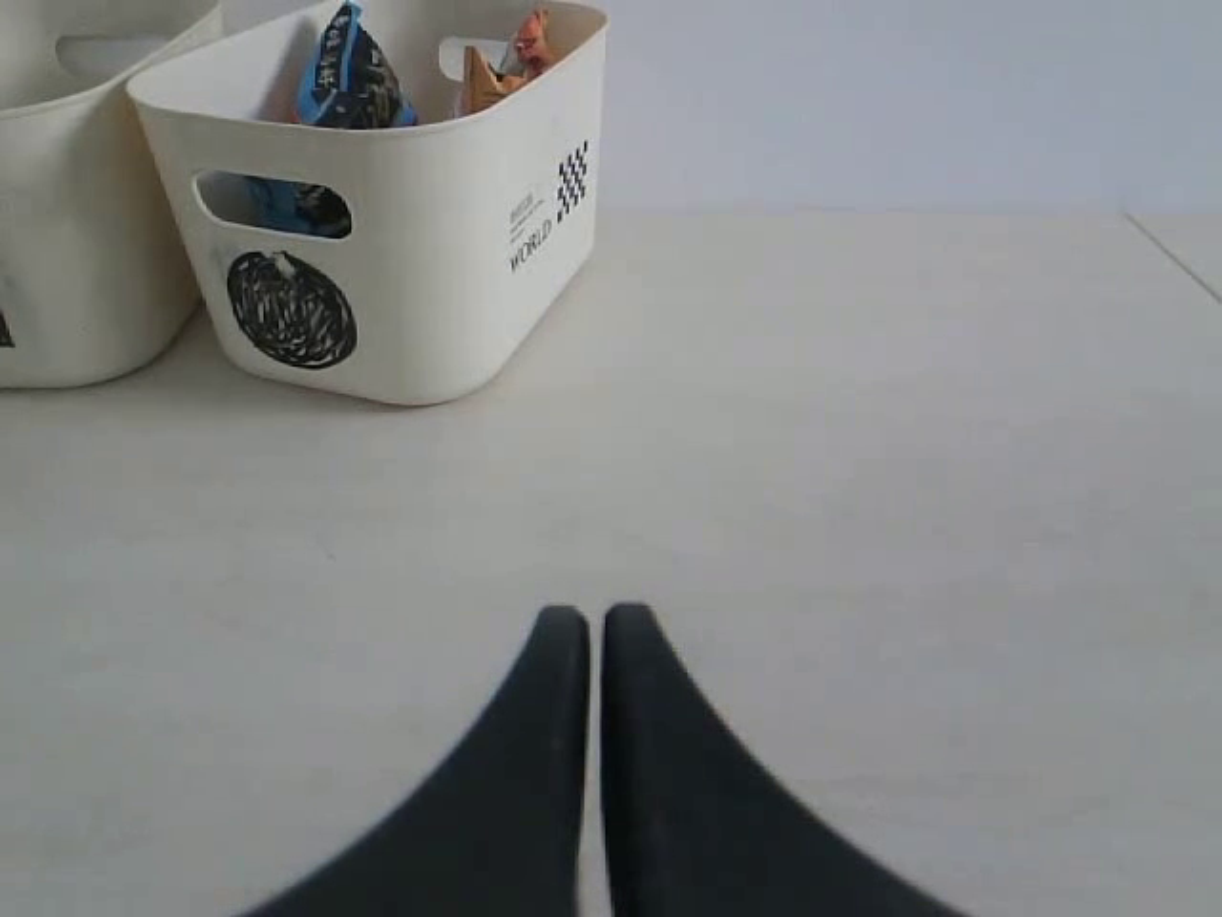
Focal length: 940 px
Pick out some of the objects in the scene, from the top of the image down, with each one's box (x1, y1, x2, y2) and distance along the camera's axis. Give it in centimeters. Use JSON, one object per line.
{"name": "white plastic basket", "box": [0, 0, 221, 388], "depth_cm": 45.4}
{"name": "white plastic basket", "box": [130, 0, 605, 405], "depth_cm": 41.8}
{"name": "blue snack bag", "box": [250, 2, 418, 239], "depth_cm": 49.7}

